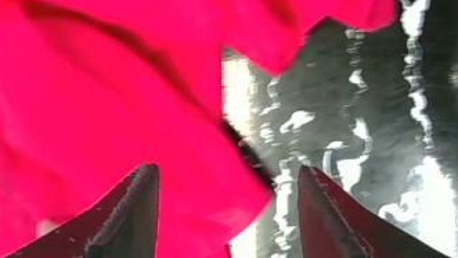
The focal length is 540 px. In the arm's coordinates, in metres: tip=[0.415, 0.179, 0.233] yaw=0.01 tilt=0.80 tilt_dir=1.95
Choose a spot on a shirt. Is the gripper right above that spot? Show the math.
Shirt: at (103, 75)
Going straight down, the gripper lands at: (349, 91)
Error right in the picture: about -0.160 m
Error up in the picture: about 0.011 m
Picture right, in the arm's axes = (cos(yaw), sin(yaw)) = (cos(0.01), sin(0.01)) = (1.000, 0.010)
Picture up, in the arm's axes = (-sin(yaw), cos(yaw)) = (-0.010, 1.000)
Move = error right * picture right + error up * picture up = -0.160 * (1.000, 0.010) + 0.011 * (-0.010, 1.000) = (-0.160, 0.009) m
New position = tip + move = (0.415, 0.179) + (-0.160, 0.009) = (0.255, 0.188) m
Distance to move = sqrt((-0.160)^2 + 0.009^2) = 0.160 m
Lined up (within 0.02 m)? 0.160 >= 0.02, so no
